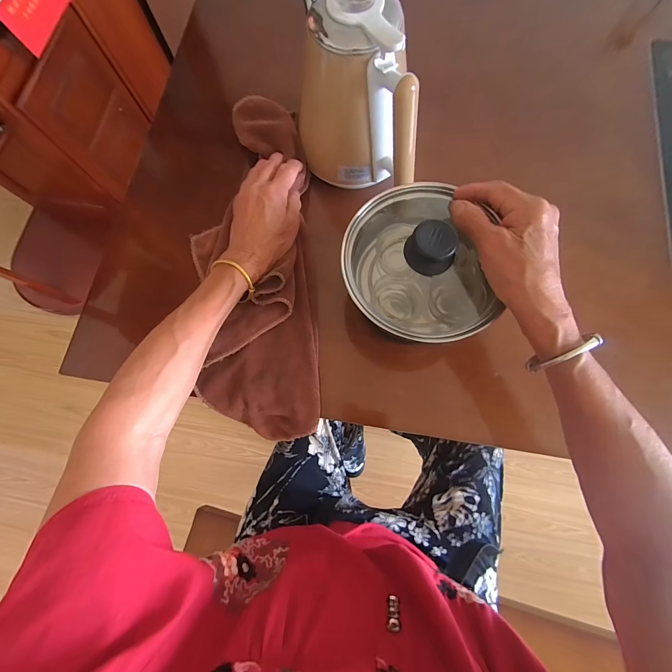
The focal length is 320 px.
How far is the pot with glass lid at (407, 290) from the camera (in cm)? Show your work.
Opposite edges: (388, 189), (451, 342)
Real size ≈ 16.4 cm
Size in the image = √((451 - 388)² + (342 - 189)²) = 165 px
Distance from the camera = focal length × real size / size in the image = 320 × 16.4 / 165 = 31.8 cm
